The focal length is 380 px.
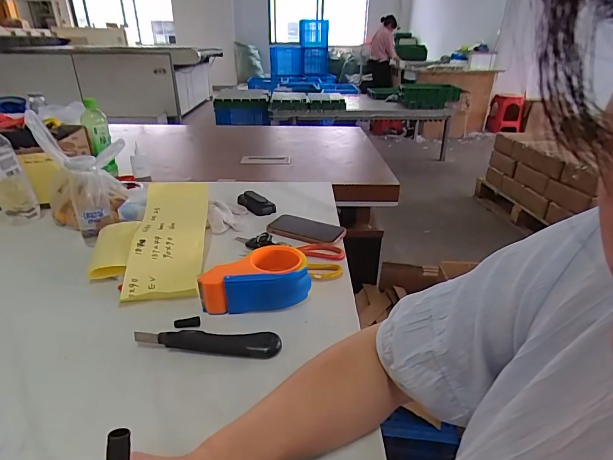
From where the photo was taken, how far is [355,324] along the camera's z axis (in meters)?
0.532

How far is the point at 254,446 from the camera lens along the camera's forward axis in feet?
1.037

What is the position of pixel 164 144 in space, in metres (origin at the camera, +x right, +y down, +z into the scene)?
(-0.562, -0.340, 1.516)

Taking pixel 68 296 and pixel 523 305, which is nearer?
pixel 523 305

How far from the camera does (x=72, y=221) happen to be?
78.3 centimetres

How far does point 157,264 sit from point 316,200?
1.718 ft

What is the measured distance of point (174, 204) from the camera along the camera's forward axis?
717 millimetres

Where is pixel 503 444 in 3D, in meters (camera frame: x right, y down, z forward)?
(0.129, 0.140, 0.250)

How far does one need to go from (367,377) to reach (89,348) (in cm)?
35.2

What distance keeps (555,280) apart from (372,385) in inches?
7.75

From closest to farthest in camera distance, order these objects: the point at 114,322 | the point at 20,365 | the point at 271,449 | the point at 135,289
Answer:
1. the point at 271,449
2. the point at 20,365
3. the point at 114,322
4. the point at 135,289

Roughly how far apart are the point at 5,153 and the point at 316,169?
0.788 m

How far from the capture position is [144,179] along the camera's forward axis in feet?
3.482

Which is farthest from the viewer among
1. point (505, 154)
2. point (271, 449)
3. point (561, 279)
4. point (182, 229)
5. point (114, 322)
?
point (505, 154)

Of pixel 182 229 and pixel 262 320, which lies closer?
pixel 262 320

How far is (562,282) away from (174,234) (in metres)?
0.572

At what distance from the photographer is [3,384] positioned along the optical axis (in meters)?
0.445

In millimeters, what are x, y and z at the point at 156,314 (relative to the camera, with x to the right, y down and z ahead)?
(-213, 120, 542)

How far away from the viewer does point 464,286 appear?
330 millimetres

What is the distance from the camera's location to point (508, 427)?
24.9 centimetres

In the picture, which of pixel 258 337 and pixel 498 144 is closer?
pixel 258 337

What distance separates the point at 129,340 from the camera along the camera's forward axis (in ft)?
1.638

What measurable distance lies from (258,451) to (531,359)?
0.222 meters
